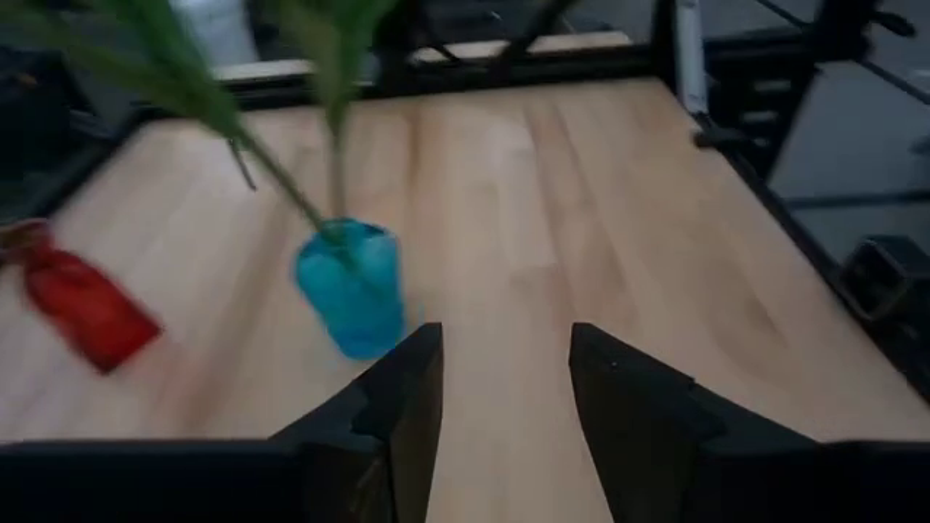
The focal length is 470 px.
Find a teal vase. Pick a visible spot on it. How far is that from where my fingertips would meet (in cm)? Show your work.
Where the fingertips would meet: at (512, 347), depth ≈ 11.0 cm
Teal vase: at (350, 289), depth ≈ 30.0 cm
Ahead = object depth - fingertip depth = 30.0 - 11.0 = 19.0 cm
Right of the fingertips ≈ -8.5 cm
Down from the fingertips ≈ -0.4 cm
Distance = √(ahead² + right² + down²) = √(19.0² + (-8.5)² + (-0.4)²) = 20.8 cm
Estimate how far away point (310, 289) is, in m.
0.299
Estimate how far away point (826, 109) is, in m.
2.231
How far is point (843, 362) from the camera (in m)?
0.310
